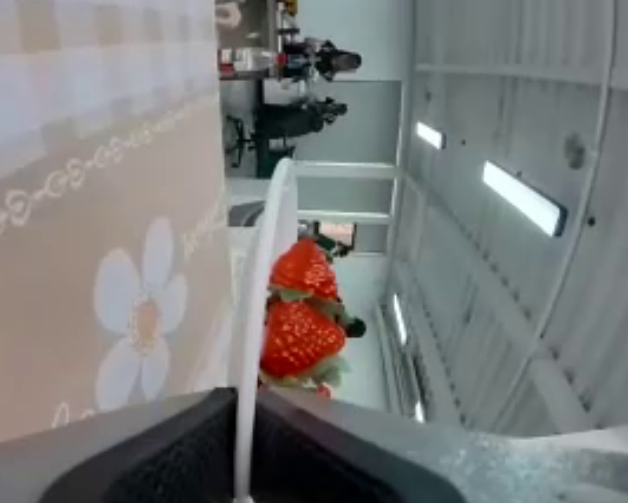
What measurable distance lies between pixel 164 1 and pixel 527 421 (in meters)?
3.696

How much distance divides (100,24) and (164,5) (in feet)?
0.377

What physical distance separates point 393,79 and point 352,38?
89.3 cm

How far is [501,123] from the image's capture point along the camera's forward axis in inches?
128.73

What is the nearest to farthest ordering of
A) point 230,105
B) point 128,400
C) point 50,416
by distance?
1. point 50,416
2. point 128,400
3. point 230,105

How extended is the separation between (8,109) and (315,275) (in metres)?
0.170

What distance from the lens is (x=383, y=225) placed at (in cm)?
586.6

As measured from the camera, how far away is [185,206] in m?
0.377

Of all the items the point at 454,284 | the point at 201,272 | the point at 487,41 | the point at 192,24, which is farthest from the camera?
the point at 454,284

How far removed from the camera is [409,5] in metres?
4.470

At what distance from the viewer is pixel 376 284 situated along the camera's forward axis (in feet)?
18.661

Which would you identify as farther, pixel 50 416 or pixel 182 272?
pixel 182 272

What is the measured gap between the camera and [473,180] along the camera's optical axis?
13.080 ft

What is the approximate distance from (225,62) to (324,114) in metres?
3.956

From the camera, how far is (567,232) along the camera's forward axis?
2301 millimetres

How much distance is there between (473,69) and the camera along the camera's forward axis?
342.4 cm

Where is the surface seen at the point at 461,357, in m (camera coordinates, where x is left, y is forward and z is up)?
(-1.796, 4.252, -1.285)

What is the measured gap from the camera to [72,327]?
0.639 feet

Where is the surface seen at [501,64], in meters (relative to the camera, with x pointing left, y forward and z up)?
(-1.748, 2.874, 1.616)

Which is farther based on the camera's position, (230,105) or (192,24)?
(230,105)

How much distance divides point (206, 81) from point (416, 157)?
18.353 ft

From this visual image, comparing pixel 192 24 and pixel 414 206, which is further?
pixel 414 206

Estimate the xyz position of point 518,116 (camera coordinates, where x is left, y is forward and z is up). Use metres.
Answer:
(-1.879, 2.970, 1.159)
